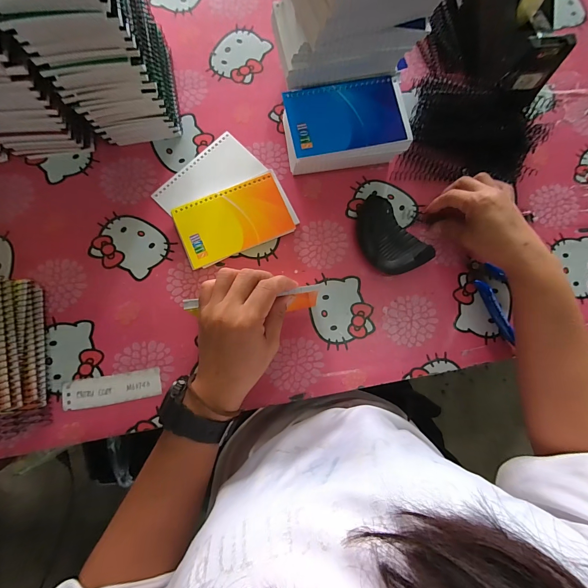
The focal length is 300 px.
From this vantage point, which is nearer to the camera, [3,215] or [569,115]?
[3,215]

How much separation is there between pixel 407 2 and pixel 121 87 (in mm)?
293

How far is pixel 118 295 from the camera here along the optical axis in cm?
36.8

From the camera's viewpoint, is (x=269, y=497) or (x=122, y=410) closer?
(x=269, y=497)

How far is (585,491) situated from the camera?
0.23 metres

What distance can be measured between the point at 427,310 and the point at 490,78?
30.5 cm

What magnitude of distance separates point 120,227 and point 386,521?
0.40 m

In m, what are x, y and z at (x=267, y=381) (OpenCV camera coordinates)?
(-0.030, 0.101, 0.357)

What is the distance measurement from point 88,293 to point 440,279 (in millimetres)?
429

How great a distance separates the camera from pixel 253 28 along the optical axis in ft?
1.39

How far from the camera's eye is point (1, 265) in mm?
369

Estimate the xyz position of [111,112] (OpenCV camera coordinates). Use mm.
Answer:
(-204, -204, 344)

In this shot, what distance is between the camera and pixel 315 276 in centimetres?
37.6

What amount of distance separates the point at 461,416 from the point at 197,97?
1.31m

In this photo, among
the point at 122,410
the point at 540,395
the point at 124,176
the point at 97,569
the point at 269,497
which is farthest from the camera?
the point at 124,176

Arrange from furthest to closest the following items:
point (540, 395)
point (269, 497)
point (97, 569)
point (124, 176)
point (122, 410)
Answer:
point (124, 176) > point (122, 410) > point (540, 395) > point (97, 569) > point (269, 497)

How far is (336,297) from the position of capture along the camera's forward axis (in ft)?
1.22

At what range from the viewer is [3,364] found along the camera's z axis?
30.1 cm

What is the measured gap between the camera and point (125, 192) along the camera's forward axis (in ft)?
1.27

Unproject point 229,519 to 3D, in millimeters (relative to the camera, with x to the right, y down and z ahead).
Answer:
(-43, 151, 207)

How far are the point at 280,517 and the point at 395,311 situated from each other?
25.0cm

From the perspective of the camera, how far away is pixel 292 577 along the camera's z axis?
0.17m
